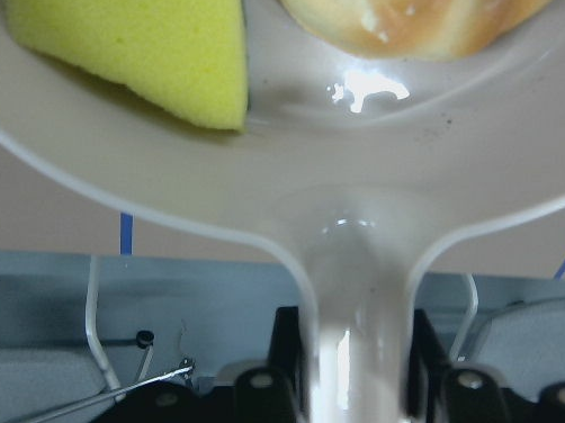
The camera is separated from pixel x=178, y=26 by 172 mm.
Looking at pixel x=328, y=318 and pixel x=171, y=23, the one further back is pixel x=171, y=23.
Looking at pixel x=420, y=263 and pixel x=335, y=86, what sits nearer the lens is pixel x=420, y=263.
The distance of pixel x=420, y=263 from pixel x=171, y=23 is about 109 mm.
The camera's distance to pixel x=358, y=36 comes out to 182 mm.
Looking through the camera, pixel x=53, y=163 is about 131 mm away.
